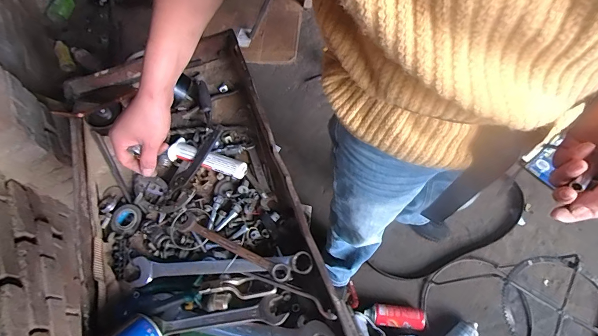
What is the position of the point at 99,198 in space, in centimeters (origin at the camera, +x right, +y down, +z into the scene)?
(-35.3, 5.5, 59.9)

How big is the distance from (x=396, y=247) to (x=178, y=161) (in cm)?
88.2

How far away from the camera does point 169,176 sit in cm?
62.9

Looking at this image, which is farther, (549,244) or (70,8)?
(70,8)

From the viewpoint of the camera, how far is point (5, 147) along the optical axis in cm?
80.0

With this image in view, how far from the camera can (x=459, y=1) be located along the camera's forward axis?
0.19 metres

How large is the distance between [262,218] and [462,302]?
2.931ft

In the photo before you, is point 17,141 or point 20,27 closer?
point 17,141

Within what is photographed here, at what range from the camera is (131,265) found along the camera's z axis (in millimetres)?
548

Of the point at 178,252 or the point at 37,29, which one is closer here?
the point at 178,252

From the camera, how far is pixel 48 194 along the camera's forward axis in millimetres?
988

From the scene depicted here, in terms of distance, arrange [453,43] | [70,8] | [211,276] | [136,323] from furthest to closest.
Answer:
[70,8] → [211,276] → [136,323] → [453,43]

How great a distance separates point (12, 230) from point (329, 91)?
0.83 meters

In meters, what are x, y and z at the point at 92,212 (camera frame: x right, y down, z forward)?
(-0.351, 0.077, 0.578)

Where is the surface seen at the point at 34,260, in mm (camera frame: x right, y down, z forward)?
(-630, 221, 808)

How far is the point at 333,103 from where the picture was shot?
433 mm

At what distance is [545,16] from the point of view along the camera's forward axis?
0.634 ft

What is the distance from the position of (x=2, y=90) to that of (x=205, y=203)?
0.63m

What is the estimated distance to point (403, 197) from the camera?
580mm

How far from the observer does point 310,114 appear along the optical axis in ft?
4.91

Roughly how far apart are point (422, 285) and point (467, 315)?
0.16m

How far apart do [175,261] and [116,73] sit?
0.40m

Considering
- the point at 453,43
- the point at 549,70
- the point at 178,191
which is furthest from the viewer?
the point at 178,191
